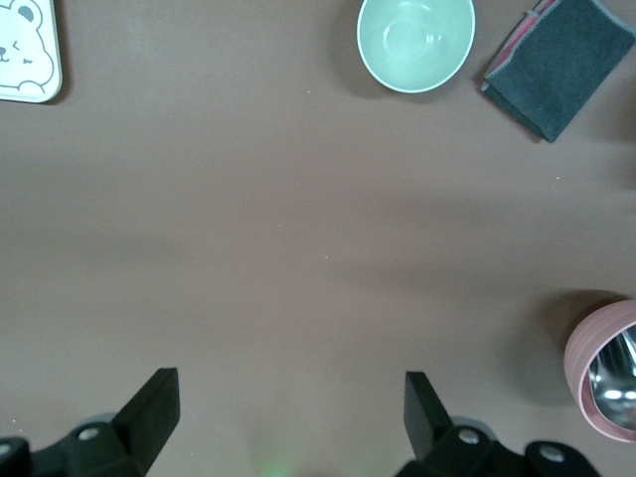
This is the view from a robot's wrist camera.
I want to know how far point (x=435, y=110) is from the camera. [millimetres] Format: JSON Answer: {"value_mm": 463}
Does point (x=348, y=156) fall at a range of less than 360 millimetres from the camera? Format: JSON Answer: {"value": false}
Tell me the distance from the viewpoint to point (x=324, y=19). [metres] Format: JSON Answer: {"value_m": 0.433}
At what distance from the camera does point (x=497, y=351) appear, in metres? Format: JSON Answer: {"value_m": 0.568}
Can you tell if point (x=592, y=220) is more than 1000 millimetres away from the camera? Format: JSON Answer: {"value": false}
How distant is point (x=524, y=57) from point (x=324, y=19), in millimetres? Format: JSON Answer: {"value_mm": 229}
